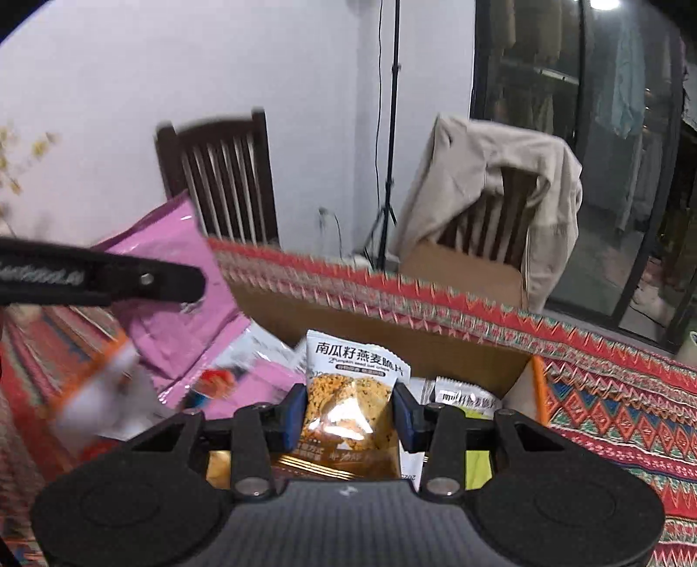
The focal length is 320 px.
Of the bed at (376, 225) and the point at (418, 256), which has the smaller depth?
can't see any bed
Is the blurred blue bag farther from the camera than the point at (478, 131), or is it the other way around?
not in the image
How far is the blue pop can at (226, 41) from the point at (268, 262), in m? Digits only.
not found
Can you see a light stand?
yes
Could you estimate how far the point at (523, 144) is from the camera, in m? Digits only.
0.760
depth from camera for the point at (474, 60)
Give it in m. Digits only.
1.132
